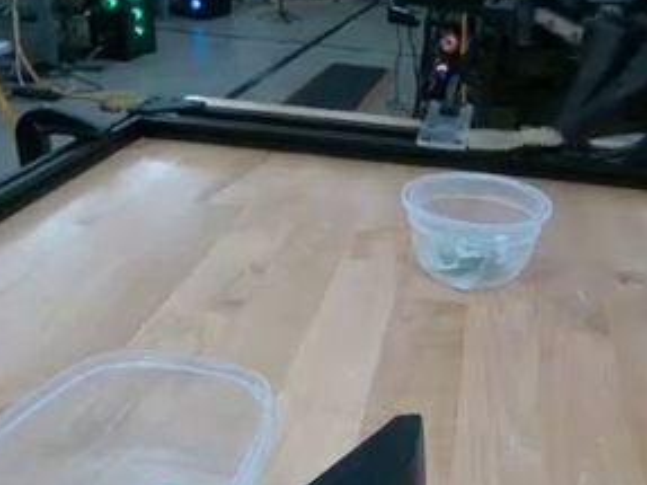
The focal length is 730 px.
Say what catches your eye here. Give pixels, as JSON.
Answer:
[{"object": "rectangular clear container", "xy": [64, 483]}]

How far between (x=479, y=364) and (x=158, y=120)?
503mm

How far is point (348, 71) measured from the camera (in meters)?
3.881

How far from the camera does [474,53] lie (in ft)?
2.226

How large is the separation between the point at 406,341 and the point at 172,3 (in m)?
4.696

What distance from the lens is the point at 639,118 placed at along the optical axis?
0.430 metres

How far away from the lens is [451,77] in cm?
76.3

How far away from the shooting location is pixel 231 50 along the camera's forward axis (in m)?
4.257

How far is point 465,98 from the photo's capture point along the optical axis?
29.22 inches

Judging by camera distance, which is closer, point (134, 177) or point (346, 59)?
point (134, 177)

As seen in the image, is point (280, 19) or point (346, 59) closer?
point (346, 59)

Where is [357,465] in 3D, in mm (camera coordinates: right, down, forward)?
(4, 26, 85)

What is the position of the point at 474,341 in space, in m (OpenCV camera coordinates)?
(0.093, 0.061, 0.441)

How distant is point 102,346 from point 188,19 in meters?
4.758

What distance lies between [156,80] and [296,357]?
3.426m

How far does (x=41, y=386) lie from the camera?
406mm

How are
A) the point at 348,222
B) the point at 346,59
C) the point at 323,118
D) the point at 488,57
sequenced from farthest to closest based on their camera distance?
the point at 346,59 → the point at 323,118 → the point at 488,57 → the point at 348,222

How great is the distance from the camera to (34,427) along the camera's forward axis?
0.374 metres
